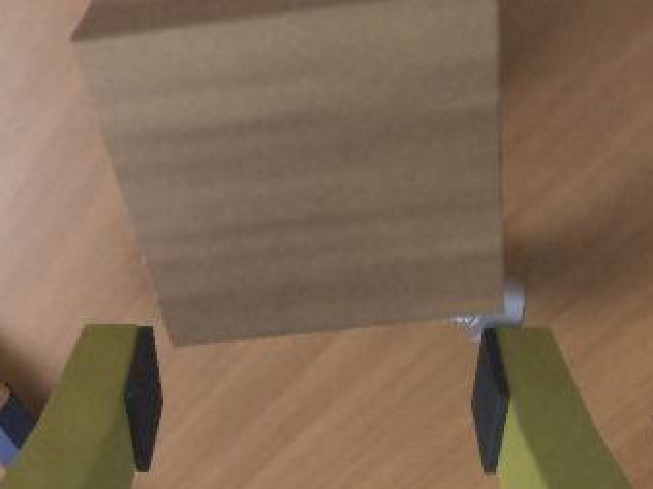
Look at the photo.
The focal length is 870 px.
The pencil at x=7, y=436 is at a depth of 16.1 cm.
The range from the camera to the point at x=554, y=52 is 12.6 cm.
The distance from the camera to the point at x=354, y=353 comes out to 16.2 cm.
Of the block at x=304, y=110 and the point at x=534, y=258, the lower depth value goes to the block at x=304, y=110.
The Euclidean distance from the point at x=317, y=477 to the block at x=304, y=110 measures 11.6 cm.
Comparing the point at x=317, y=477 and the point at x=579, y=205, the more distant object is the point at x=317, y=477.
